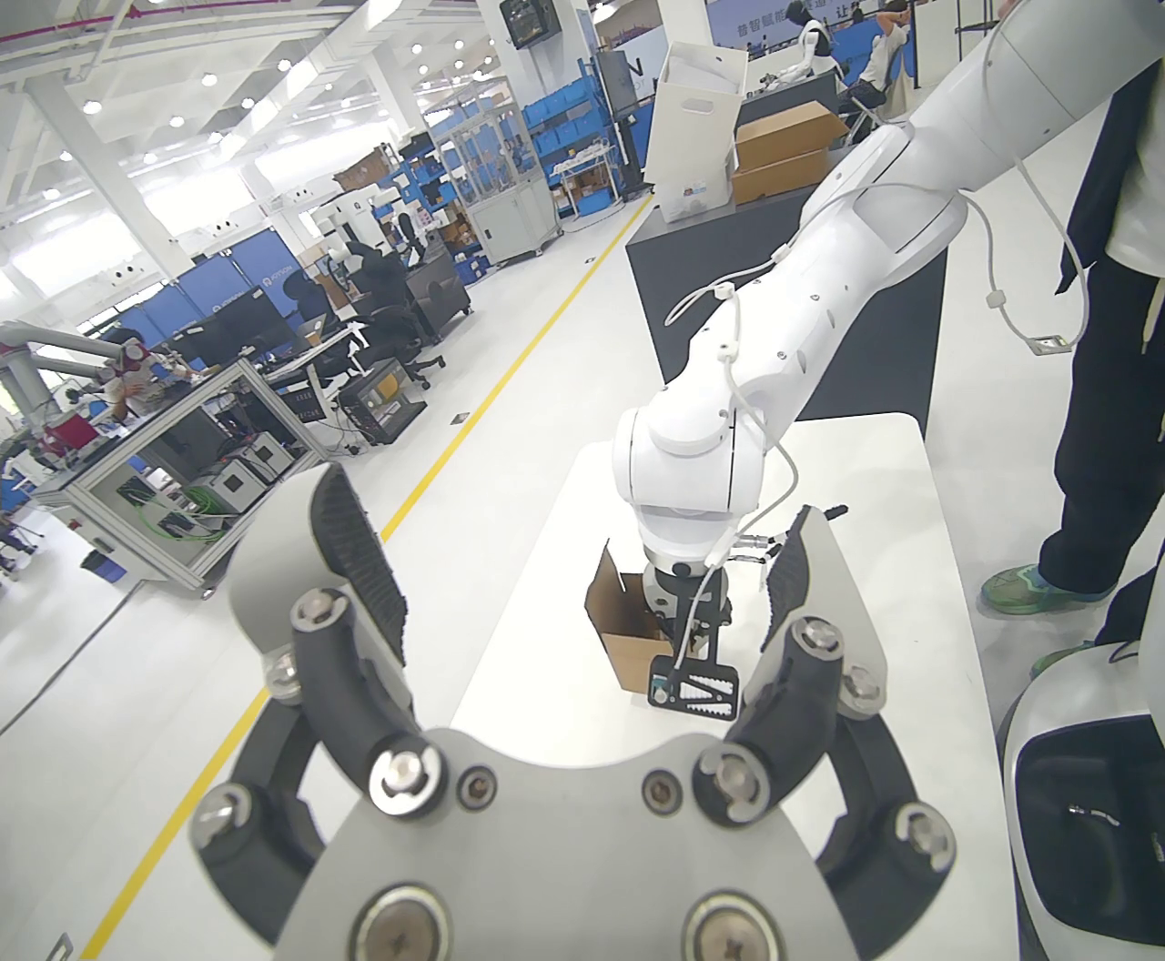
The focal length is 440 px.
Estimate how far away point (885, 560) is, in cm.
52.4
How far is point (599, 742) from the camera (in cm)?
51.0
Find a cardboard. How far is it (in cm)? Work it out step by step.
Pixel: (806, 128)
Endpoints: (737, 151), (839, 118)
Size in the image = √((839 - 737)² + (151 - 118)²) = 107 px
Real size ≈ 22.1 cm
Depth = focal length · real size / size in the image = 440 · 22.1 / 107 = 90.9 cm
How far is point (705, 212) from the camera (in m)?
1.131
